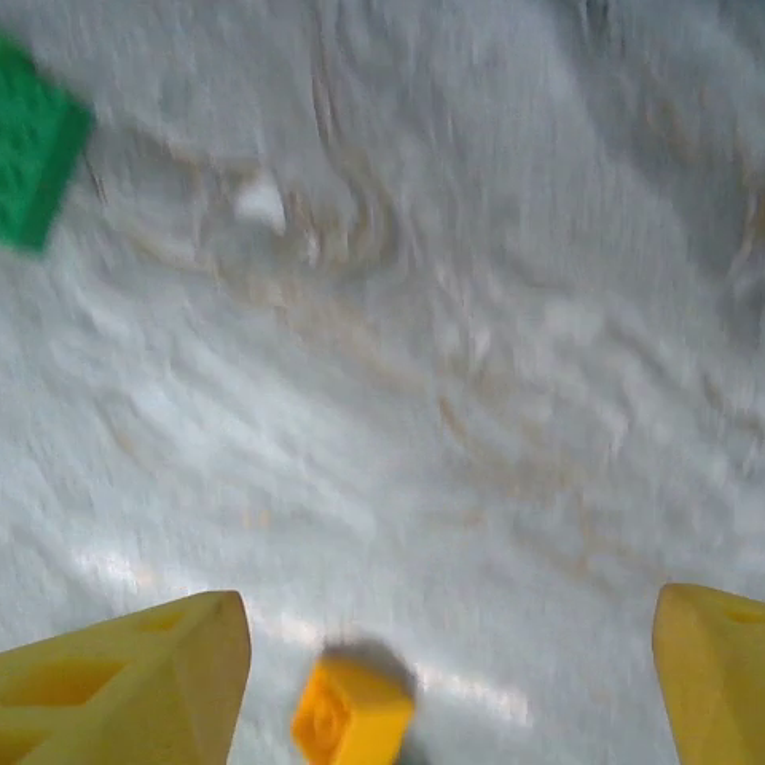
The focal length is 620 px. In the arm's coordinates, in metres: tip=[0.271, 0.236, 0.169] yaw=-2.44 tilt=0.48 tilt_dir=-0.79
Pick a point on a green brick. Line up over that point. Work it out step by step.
Green brick: pixel (8, 171)
Going straight down, the gripper lands at: (467, 485)
Offset right in the image: about -0.169 m
Offset up in the image: about 0.123 m
Image right, in the arm's axes = (cos(yaw), sin(yaw)) = (cos(-2.44), sin(-2.44)) = (-0.764, -0.645)
Image up, in the arm's axes = (-sin(yaw), cos(yaw)) = (0.645, -0.764)
Move = offset right * image right + offset up * image up = -0.169 * (-0.764, -0.645) + 0.123 * (0.645, -0.764) = (0.208, 0.015) m
New position = tip + move = (0.271, 0.236) + (0.208, 0.015) = (0.479, 0.251) m
Distance to move = sqrt(0.208^2 + 0.015^2) = 0.209 m
Lined up to begin with (within 0.02 m)? 0.209 >= 0.02, so no
